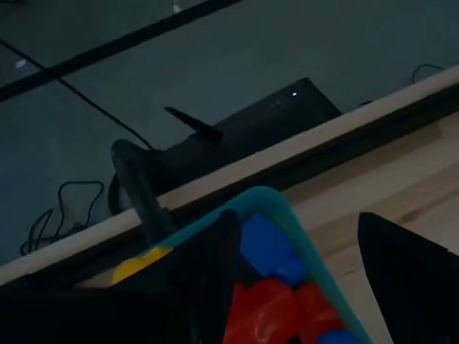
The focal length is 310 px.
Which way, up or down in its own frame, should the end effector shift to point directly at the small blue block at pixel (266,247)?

down

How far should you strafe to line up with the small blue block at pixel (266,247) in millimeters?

left 17 millimetres

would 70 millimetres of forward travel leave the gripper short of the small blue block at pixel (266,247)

yes

